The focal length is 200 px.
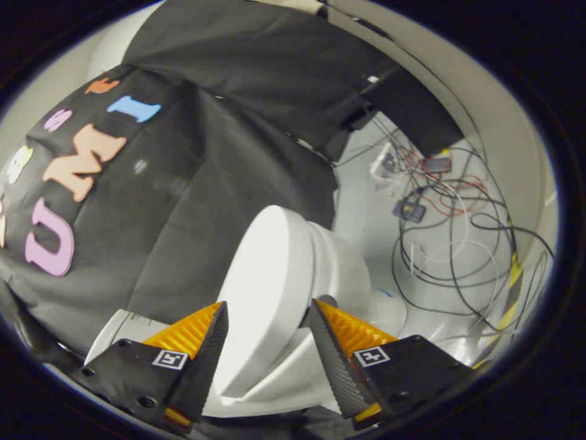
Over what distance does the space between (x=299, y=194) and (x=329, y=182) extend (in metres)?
0.235

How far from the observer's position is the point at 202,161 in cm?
70.2

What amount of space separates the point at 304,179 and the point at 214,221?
1.622ft

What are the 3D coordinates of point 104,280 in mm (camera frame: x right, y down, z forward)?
(-624, 229, 412)

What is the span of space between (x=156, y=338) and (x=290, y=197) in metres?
0.845

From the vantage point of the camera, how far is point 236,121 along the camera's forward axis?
0.808 metres

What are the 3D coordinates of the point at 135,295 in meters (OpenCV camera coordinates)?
(-0.511, 0.283, 0.461)

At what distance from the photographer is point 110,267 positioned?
43.7 centimetres

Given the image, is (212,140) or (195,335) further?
(212,140)

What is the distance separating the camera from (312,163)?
1.016m

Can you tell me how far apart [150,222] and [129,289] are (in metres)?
0.280

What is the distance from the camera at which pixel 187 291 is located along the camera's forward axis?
56.3cm

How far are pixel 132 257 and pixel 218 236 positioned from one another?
32.9cm

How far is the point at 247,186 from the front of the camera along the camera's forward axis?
2.588ft

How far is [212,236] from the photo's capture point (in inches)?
26.17

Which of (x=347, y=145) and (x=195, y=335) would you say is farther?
(x=347, y=145)

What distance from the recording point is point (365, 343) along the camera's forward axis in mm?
84

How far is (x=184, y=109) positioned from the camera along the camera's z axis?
675 mm

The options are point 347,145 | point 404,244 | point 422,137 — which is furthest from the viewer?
point 347,145

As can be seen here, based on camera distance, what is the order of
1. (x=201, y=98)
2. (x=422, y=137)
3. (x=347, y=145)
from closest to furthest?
(x=422, y=137), (x=201, y=98), (x=347, y=145)

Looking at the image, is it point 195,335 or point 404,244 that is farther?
point 404,244

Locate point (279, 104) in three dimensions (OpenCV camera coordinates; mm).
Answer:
(-47, -653, 834)

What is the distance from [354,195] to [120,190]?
90.5 centimetres
